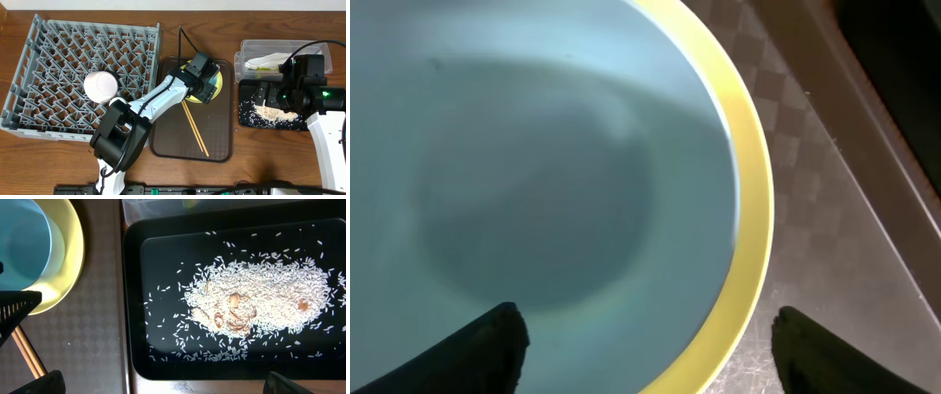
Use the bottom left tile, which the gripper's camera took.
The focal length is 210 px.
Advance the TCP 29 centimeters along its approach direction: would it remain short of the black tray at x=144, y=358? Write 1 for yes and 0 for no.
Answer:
0
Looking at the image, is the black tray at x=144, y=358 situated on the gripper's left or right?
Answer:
left
